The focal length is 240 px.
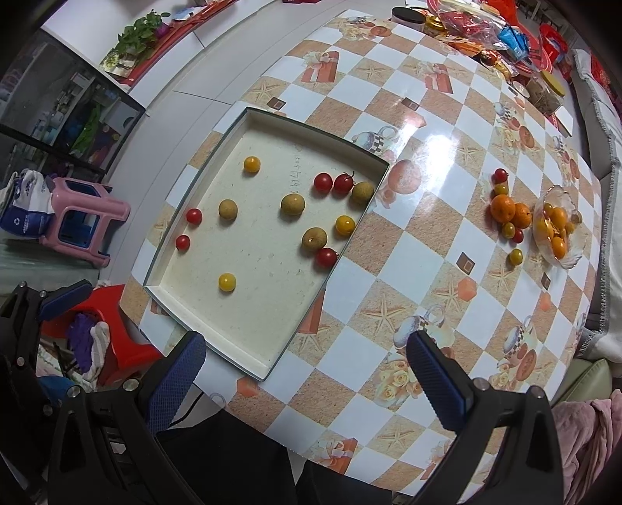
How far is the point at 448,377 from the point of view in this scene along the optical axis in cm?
6.9

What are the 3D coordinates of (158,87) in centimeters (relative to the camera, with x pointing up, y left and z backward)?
(105.2, 86.9, -92.1)

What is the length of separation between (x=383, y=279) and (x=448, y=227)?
108 millimetres

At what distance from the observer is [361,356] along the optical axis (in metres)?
0.26

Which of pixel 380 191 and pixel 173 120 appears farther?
pixel 173 120

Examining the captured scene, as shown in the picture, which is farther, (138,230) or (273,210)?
(138,230)

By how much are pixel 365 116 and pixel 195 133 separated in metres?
1.02

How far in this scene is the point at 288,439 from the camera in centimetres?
26.4

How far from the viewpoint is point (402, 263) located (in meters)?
0.26

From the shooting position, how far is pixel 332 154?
0.28 m

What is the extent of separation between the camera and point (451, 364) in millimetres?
75

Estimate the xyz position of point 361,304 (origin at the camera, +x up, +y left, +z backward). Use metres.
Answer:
(-0.045, -0.064, -0.267)

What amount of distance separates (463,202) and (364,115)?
180mm

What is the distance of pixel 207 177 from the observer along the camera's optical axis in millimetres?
289

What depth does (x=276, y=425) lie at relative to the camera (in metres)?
0.27

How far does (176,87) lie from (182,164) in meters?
0.66

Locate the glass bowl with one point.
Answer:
(559, 229)

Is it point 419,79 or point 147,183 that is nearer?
point 419,79
